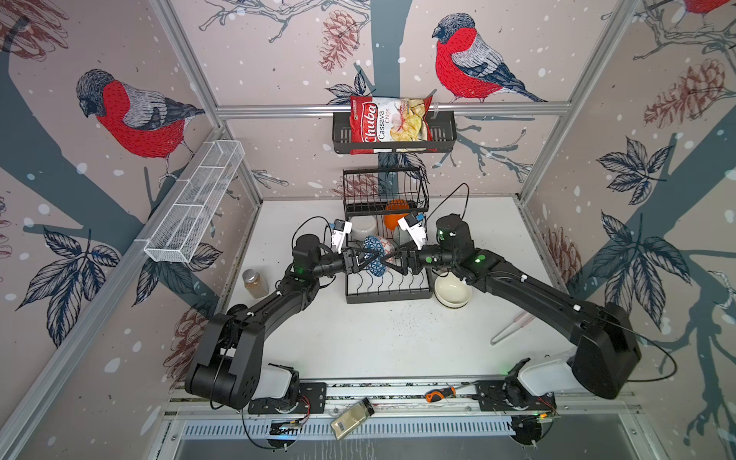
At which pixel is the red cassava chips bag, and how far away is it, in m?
(390, 125), 0.887 m
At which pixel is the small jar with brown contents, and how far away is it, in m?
(250, 278), 0.860 m
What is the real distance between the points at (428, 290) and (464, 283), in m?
0.362
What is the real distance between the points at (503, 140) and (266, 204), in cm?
101.7
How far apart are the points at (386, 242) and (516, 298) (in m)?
0.328
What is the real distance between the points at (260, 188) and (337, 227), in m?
0.658
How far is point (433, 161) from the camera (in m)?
1.148
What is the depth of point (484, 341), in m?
0.846
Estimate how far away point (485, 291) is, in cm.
58.8
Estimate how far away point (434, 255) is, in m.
0.665
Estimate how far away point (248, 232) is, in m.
1.183
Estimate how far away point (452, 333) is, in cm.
86.7
